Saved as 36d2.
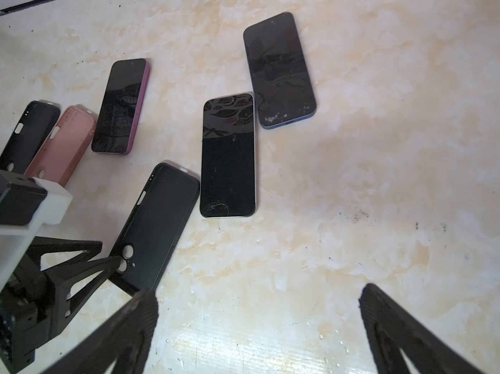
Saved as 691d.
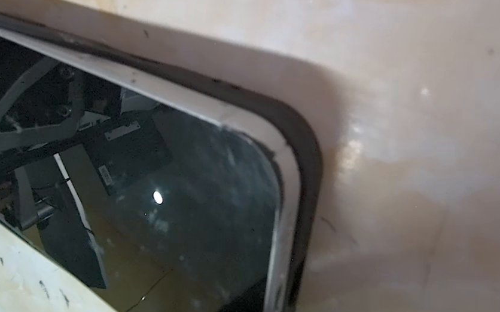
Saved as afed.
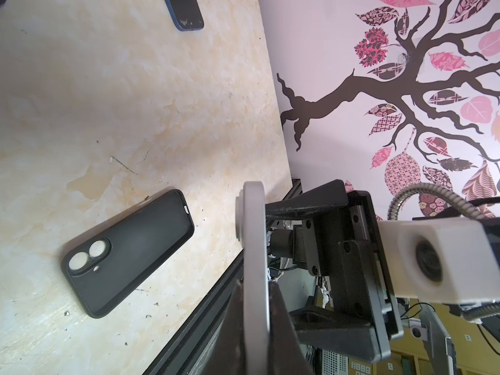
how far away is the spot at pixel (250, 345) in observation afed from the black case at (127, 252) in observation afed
9.2 in
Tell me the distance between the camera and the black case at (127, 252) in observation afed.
9.8 in
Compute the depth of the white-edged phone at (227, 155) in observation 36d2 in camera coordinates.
10.2 in
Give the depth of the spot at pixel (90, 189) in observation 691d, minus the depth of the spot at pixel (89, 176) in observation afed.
-4.2 in
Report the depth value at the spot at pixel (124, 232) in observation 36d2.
11.4 in
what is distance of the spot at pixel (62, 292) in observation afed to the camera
7.9 in
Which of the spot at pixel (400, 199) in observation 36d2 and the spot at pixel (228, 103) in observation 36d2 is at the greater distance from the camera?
The spot at pixel (228, 103) in observation 36d2
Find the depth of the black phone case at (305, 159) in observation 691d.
3.3 in
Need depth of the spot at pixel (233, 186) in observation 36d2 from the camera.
9.9 in
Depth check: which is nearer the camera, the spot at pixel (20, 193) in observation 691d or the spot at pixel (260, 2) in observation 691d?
The spot at pixel (260, 2) in observation 691d
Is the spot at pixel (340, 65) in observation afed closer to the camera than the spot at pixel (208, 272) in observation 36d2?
Nope
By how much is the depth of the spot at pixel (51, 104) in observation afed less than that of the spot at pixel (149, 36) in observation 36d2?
6.0 in
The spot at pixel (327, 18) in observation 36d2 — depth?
10.4 in
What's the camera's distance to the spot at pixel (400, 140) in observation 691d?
3.0 in
